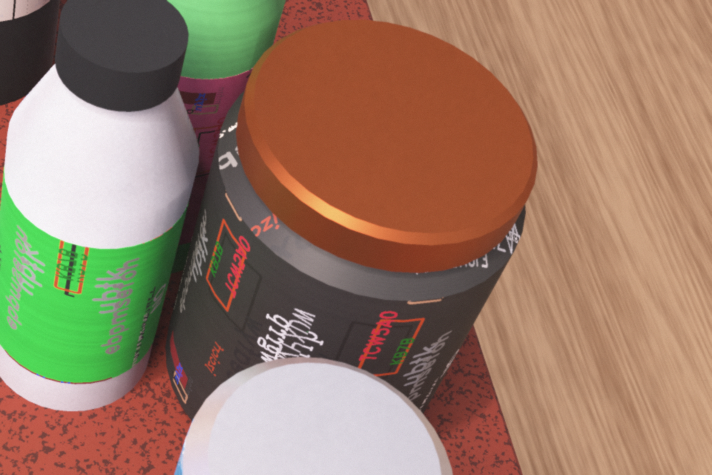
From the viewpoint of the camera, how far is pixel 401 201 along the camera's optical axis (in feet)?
1.056

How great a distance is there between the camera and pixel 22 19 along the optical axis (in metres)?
0.438

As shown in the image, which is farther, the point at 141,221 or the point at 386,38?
the point at 386,38

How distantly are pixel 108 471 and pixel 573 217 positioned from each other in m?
1.108

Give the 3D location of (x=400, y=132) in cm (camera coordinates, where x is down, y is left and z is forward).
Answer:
(-2.6, -1.1, 33.7)

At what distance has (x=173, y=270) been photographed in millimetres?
437

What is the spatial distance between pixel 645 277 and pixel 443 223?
3.730 feet

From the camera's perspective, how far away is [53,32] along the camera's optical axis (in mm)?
464

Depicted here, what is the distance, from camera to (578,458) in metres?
1.249

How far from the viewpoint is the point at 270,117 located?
12.92 inches

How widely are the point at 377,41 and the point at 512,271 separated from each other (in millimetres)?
1035

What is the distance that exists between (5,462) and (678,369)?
1.060 m

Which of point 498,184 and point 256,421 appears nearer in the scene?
point 256,421

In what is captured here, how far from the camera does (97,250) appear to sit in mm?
338

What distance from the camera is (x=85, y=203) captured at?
326 mm

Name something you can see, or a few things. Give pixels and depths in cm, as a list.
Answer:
- bottle [94,204]: 32.6 cm

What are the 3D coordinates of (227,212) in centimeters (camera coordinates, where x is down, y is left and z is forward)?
(-0.6, 3.3, 33.8)

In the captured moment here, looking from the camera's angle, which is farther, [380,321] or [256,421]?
[380,321]
